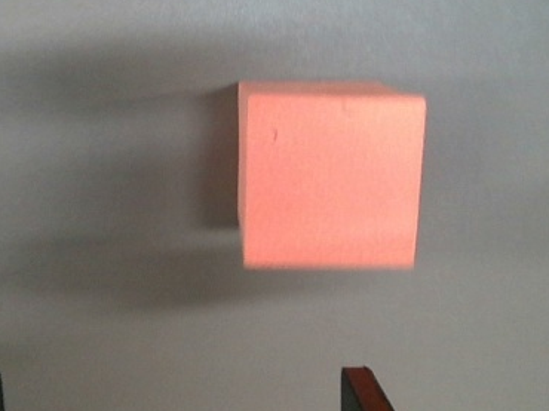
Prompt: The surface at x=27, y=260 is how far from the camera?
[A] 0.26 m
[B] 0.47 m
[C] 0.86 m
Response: [A]

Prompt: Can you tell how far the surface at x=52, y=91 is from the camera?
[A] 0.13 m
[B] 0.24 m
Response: [B]

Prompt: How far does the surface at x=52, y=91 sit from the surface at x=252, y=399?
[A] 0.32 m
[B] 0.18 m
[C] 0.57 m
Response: [B]

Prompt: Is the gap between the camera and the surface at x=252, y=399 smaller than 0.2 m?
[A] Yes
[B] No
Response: [B]

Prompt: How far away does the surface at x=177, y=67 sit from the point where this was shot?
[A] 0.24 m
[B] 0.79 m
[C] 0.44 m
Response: [A]

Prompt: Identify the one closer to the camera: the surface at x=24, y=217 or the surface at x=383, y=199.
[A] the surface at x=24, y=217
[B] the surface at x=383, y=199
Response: [B]

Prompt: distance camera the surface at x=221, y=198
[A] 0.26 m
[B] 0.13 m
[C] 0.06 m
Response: [A]

